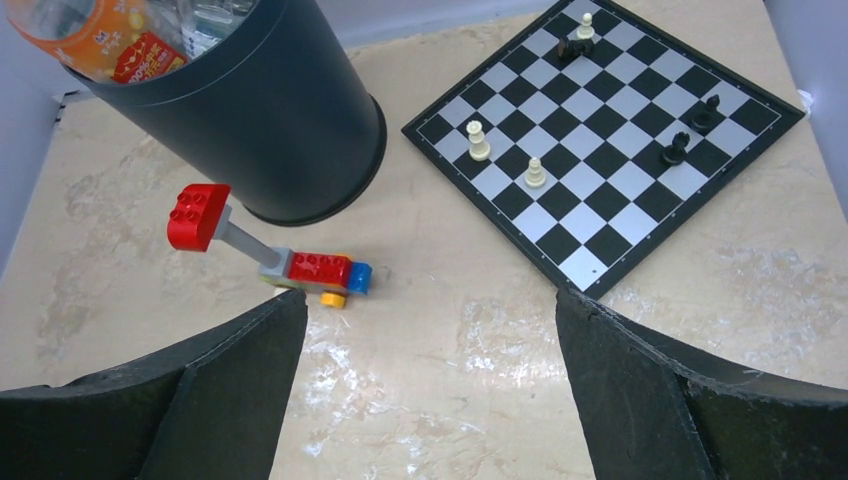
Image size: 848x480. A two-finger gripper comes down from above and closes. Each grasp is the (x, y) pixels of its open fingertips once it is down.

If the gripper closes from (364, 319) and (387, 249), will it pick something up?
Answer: No

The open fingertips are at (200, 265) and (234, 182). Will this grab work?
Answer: Yes

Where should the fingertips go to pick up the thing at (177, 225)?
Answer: [[209, 267], [236, 181]]

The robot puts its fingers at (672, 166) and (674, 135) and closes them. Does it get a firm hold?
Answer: Yes

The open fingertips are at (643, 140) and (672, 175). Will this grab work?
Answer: No

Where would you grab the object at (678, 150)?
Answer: [[660, 135], [691, 168]]

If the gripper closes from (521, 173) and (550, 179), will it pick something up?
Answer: Yes

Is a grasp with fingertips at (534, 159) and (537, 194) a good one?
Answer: Yes

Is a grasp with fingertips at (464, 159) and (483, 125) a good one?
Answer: Yes

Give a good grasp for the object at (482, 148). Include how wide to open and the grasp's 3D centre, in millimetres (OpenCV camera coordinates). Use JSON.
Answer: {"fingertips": [[462, 148], [494, 140]], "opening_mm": 37, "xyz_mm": [54, -117, 501]}

